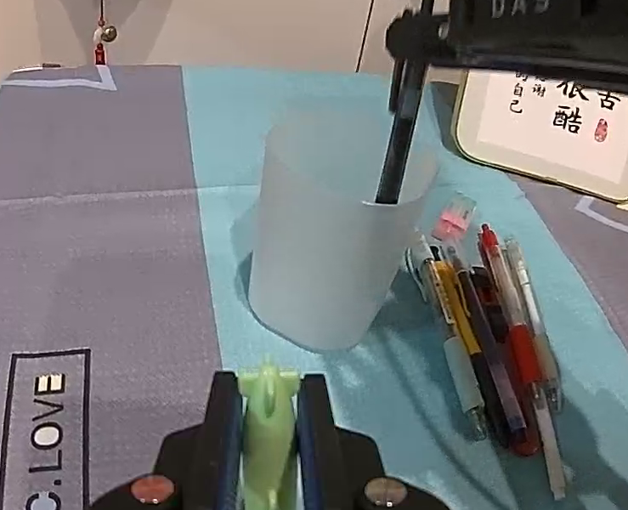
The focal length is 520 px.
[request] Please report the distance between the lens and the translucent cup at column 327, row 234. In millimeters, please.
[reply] 200
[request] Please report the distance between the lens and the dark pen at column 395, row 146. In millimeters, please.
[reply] 212
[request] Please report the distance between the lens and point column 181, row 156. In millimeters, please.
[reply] 344
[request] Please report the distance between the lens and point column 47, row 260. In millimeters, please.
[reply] 257
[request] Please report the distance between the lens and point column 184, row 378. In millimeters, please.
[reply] 225
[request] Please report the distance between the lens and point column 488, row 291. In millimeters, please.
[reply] 297
